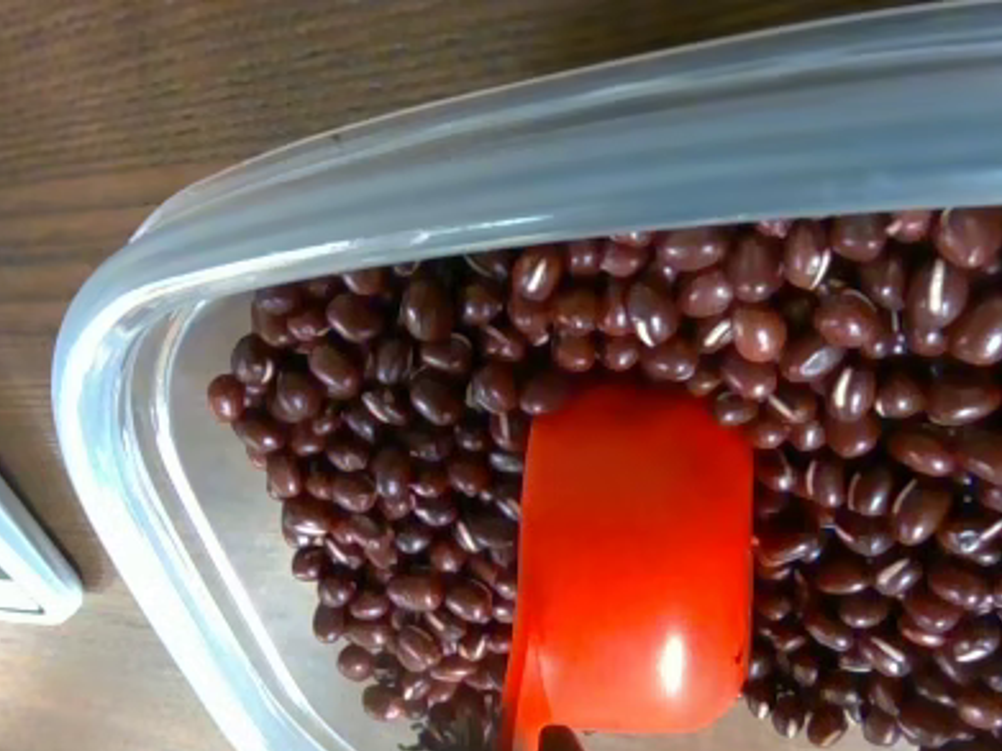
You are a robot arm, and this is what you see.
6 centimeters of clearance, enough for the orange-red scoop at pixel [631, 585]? Yes
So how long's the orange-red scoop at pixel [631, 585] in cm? 4.4 centimeters
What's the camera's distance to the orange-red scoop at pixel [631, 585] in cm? 10.0 centimeters
